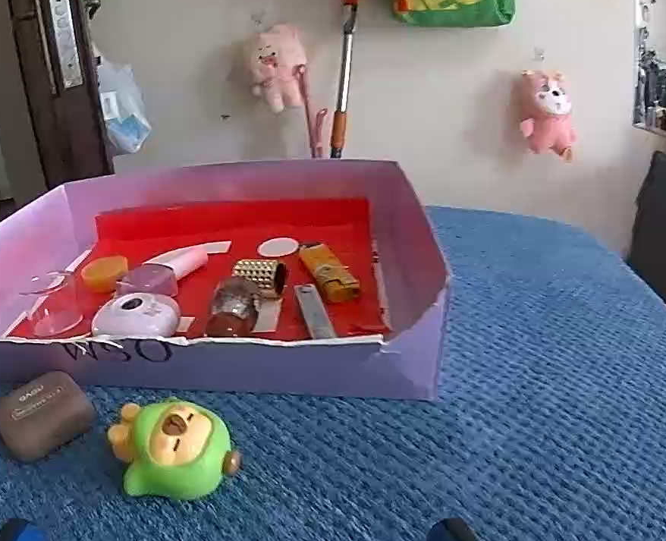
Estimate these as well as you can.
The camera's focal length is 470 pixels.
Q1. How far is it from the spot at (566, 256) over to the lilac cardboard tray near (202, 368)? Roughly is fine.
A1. 34cm

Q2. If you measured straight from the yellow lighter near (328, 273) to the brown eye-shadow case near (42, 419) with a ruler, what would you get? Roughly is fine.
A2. 19cm

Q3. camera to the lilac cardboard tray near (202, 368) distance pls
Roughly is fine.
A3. 21cm

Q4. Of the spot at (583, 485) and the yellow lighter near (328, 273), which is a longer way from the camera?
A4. the yellow lighter near (328, 273)

